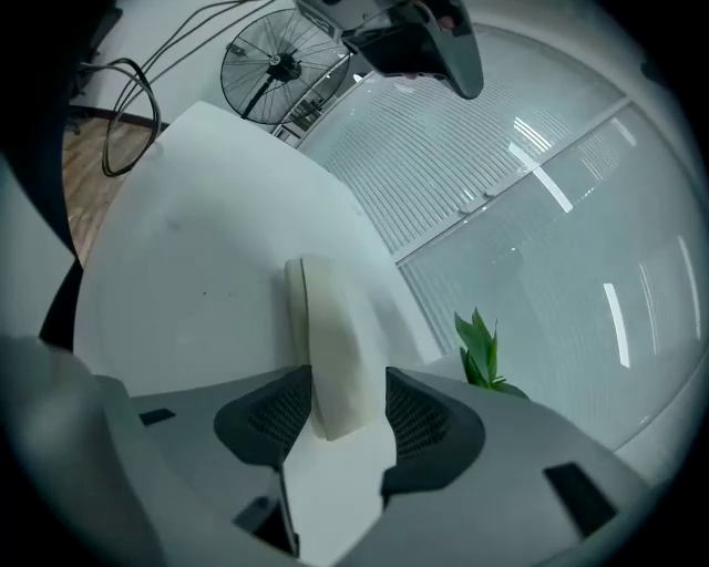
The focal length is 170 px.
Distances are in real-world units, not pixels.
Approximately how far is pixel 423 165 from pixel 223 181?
2.028 feet

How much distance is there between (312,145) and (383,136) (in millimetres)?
544

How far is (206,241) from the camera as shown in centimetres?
11.9

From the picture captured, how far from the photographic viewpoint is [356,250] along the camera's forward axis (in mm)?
355

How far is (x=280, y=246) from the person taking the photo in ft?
0.626

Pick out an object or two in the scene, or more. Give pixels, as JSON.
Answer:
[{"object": "case", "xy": [328, 332]}]

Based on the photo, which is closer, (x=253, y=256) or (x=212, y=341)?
(x=212, y=341)

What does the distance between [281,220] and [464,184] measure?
0.551 m

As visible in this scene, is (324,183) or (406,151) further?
(406,151)

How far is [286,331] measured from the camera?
142 mm

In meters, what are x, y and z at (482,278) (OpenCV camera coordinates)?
(0.368, -0.012, 0.413)

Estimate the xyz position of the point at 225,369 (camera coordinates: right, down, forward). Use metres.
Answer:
(-0.087, 0.058, 0.089)

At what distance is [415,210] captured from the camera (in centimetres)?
52.8

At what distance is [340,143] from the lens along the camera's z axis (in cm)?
74.9

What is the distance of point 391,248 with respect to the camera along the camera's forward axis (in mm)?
574

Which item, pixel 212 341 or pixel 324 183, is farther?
pixel 324 183

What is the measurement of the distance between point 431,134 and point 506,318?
2.275 feet

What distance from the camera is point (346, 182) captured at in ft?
2.321
